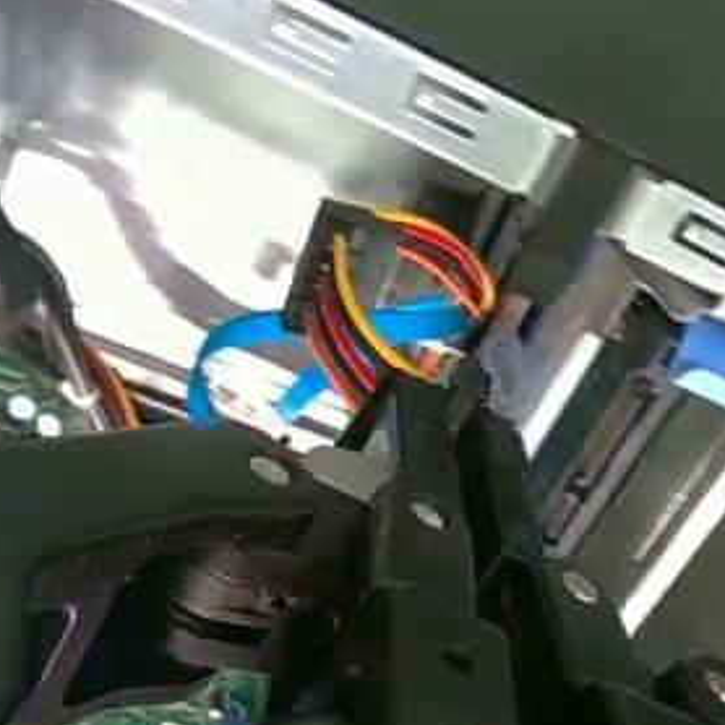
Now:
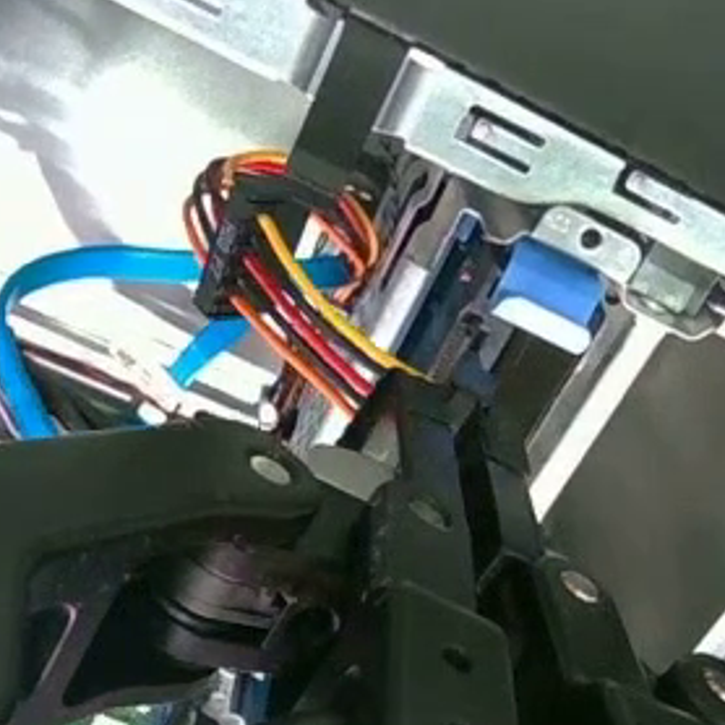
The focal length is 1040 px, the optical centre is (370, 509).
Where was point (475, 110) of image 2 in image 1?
[690, 216]
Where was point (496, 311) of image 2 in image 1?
[677, 379]
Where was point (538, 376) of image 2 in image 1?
[699, 433]
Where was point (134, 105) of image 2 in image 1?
[211, 141]
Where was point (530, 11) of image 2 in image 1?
out of view
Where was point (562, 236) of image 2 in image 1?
out of view
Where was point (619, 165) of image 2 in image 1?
out of view
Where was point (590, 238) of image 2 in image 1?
out of view
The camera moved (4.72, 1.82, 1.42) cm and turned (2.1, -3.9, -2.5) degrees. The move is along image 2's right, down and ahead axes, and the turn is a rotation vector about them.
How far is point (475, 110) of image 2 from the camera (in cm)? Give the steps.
Same point in image 1: (690, 216)
Lens distortion: small
With the camera's turn undone = (690, 216) rotated by (-2.1, 3.9, 2.5) degrees = (778, 266)
Parallax in x = 778 - 475 = 303 px
Pixels from centre = 778 - 370 = 408 px
Depth = (focal length · move right - pixels from centre · move ahead) / parallax = (1040 · 4.72 - 408 · 1.42) / 303 = (4908.8 - 579.36) / 303 = 4329.44 / 303 = 14.3 cm
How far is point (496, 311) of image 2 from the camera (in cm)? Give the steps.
Same point in image 1: (677, 379)
Lens distortion: small
With the camera's turn undone = (677, 379) rotated by (-2.1, 3.9, 2.5) degrees = (759, 430)
Parallax in x = 759 - 496 = 263 px
Pixels from centre = 759 - 370 = 389 px
Depth = (focal length · move right - pixels from centre · move ahead) / parallax = (1040 · 4.72 - 389 · 1.42) / 263 = (4908.8 - 552.38) / 263 = 4356.42 / 263 = 16.6 cm
